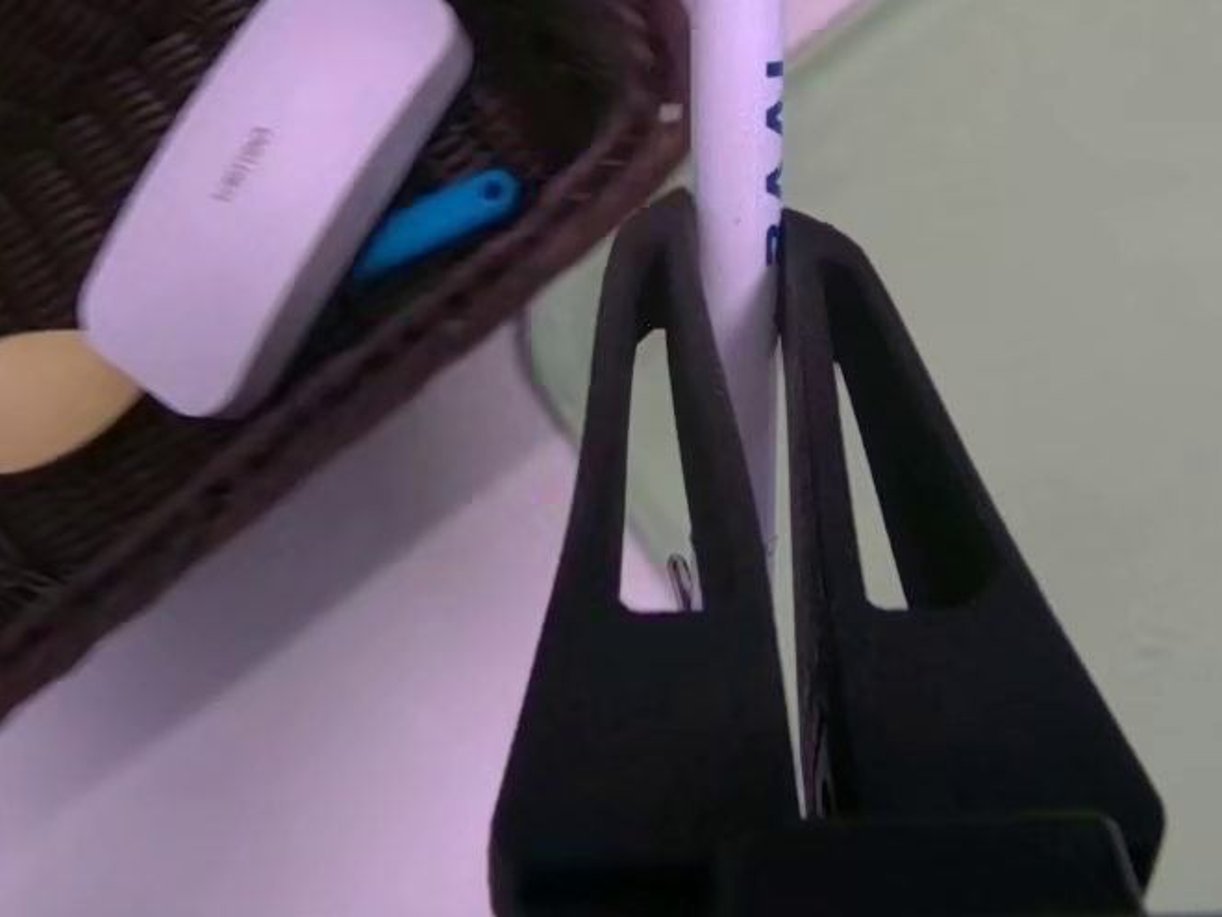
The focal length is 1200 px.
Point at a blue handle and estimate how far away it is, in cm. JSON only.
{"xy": [473, 204], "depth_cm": 33.5}
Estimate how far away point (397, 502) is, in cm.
35.7
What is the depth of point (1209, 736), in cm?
29.4
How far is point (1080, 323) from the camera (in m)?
0.31
